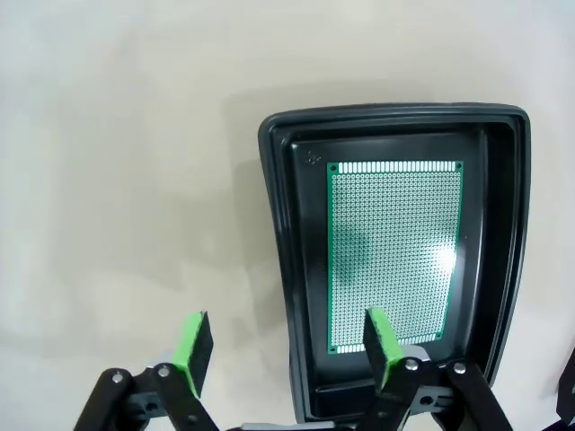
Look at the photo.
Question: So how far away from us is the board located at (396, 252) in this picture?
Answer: 0.178 metres

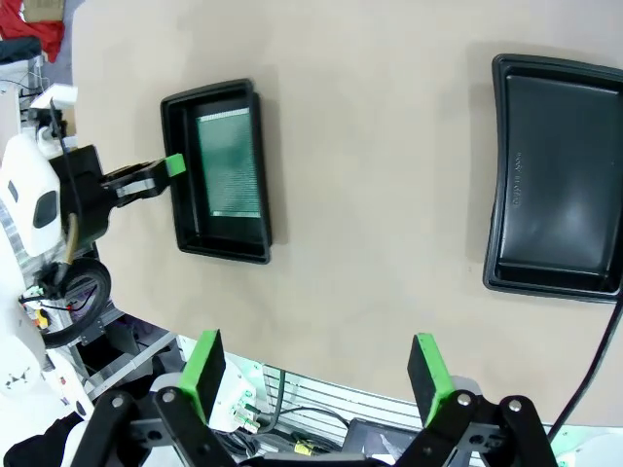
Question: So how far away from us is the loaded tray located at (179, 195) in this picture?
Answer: 0.401 metres

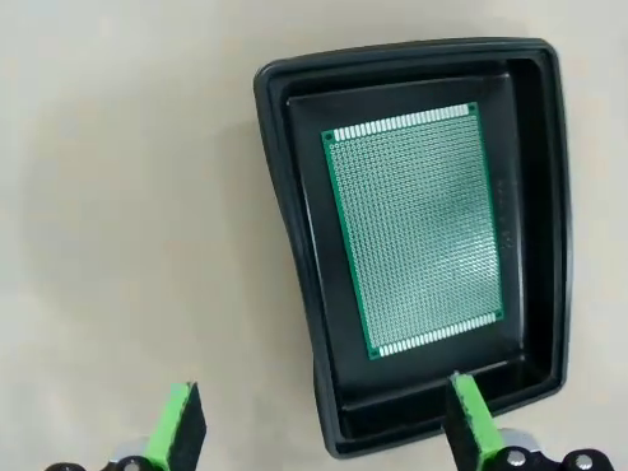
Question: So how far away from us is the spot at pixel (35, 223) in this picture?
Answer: 0.197 metres

